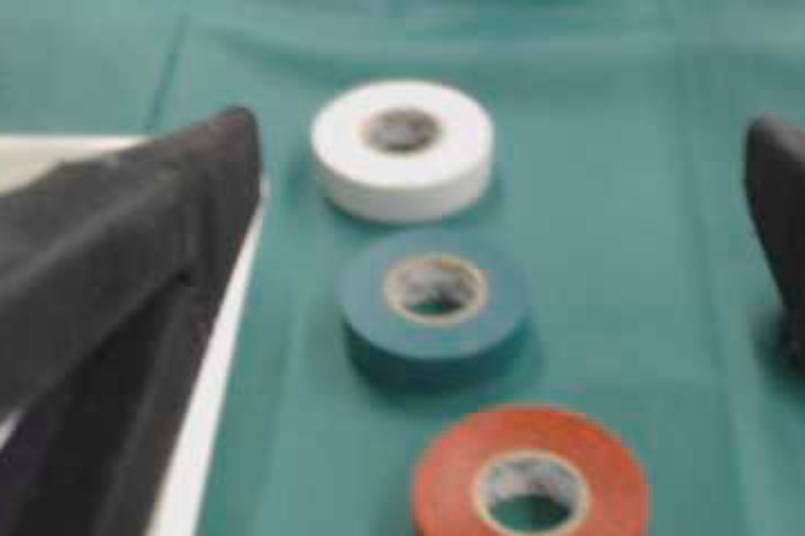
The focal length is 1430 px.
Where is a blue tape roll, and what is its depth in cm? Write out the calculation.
Location: (431, 301)
Endpoints: (344, 309), (528, 309)
Apparent size = 528 − 344 = 184 px
Physical size ≈ 6.7 cm
Depth = focal length × physical size / apparent size = 1430 × 6.7 / 184 = 52.1 cm
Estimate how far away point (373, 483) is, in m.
0.476
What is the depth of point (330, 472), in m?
0.479
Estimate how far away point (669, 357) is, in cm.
53.1
